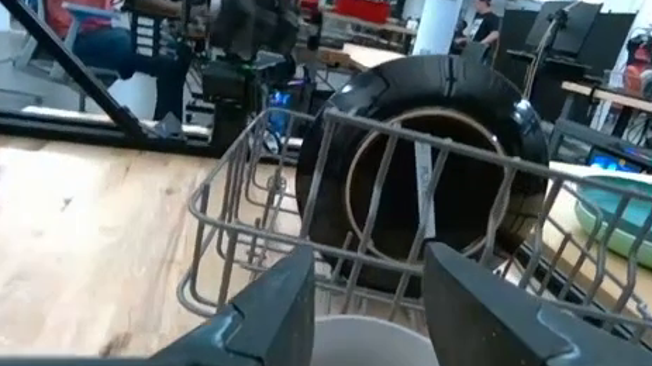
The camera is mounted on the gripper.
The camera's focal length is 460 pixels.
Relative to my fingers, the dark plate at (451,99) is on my right.
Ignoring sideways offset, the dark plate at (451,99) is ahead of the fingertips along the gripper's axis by 0.283 meters.
